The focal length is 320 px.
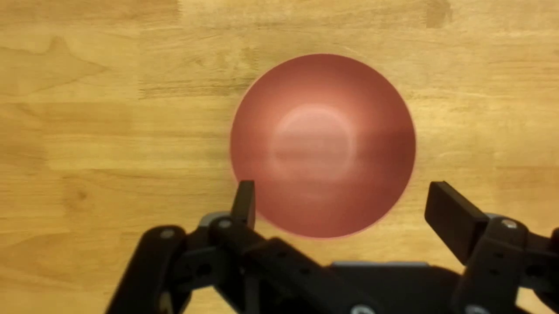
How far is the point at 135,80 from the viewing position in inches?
14.30

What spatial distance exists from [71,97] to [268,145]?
23.1 cm

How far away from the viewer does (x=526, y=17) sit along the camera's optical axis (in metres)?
0.355

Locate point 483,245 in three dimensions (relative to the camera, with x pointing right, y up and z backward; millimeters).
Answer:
(60, -26, -95)

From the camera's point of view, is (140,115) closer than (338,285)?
No

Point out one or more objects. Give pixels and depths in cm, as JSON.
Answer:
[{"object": "pink bowl", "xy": [321, 144], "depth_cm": 36.6}]

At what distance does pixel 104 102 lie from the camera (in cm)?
36.6

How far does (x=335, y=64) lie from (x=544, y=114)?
0.853ft

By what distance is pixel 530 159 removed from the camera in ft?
1.232

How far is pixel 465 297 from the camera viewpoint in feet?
0.237

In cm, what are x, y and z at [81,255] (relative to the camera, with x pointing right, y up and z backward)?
(-24.2, -11.9, -39.0)

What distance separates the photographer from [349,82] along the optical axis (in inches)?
12.93

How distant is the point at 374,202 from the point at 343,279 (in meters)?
0.269

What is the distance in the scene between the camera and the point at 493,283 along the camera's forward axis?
78mm

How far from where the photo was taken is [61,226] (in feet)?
1.263

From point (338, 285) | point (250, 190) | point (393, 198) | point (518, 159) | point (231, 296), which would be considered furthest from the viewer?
point (518, 159)

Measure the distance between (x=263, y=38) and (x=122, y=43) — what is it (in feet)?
0.519

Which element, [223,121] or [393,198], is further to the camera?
[223,121]
